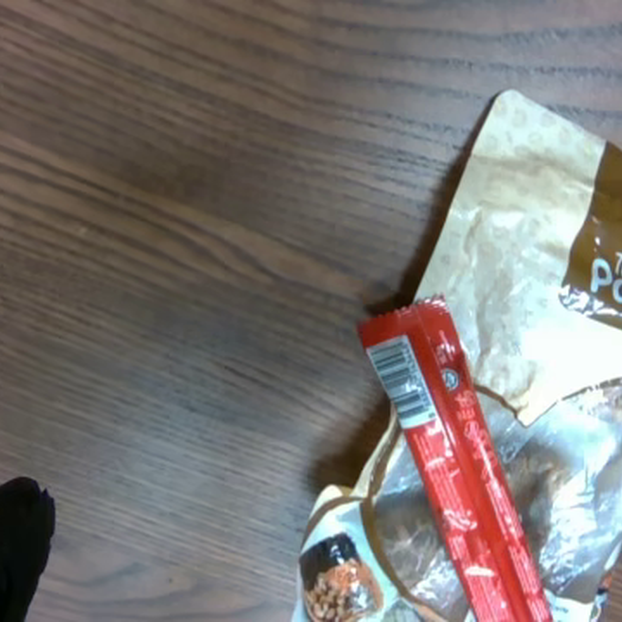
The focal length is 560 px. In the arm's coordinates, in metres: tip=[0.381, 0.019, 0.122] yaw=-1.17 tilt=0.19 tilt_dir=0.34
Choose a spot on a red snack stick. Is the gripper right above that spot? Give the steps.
Red snack stick: at (410, 337)
Spot straight below the gripper: (331, 311)
Gap right in the picture ≈ 0.029 m
Gap up in the picture ≈ -0.004 m
Picture right, in the arm's axes = (cos(yaw), sin(yaw)) = (cos(-1.17), sin(-1.17)) = (0.390, -0.921)
Picture up, in the arm's axes = (-sin(yaw), cos(yaw)) = (0.921, 0.390)
Move = gap right * picture right + gap up * picture up = 0.029 * (0.390, -0.921) + (-0.004) * (0.921, 0.390) = (0.008, -0.028) m
New position = tip + move = (0.381, 0.019) + (0.008, -0.028) = (0.389, -0.009) m
Length of the move = sqrt(0.008^2 + (-0.028)^2) = 0.029 m
Lined up (within 0.02 m)? 0.029 >= 0.02, so no
